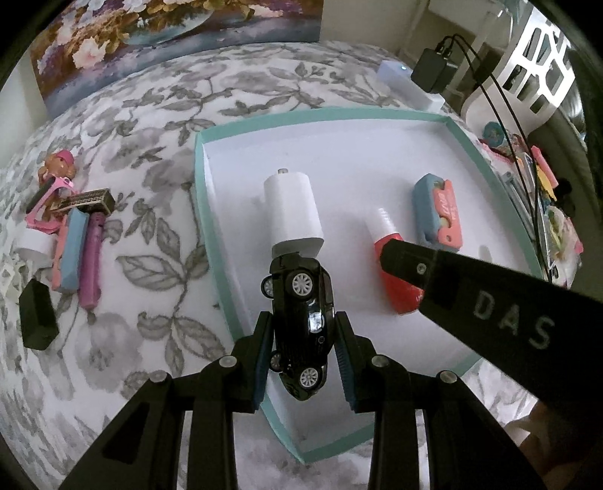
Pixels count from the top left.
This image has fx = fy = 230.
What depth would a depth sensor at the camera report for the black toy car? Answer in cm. Roughly 10.1 centimeters
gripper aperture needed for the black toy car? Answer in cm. Roughly 2.9 centimeters
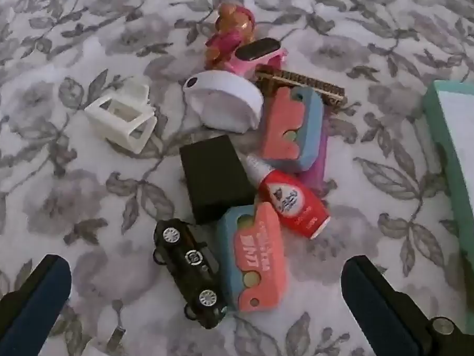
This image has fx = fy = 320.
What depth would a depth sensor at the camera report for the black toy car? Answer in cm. Roughly 19.2 centimeters
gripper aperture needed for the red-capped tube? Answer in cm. Roughly 2.5 centimeters
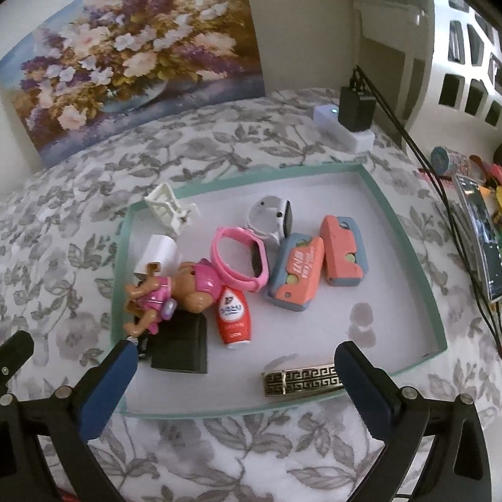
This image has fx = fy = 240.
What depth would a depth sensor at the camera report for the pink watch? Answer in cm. Roughly 19.5 centimeters
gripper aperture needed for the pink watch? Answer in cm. Roughly 4.9 centimeters
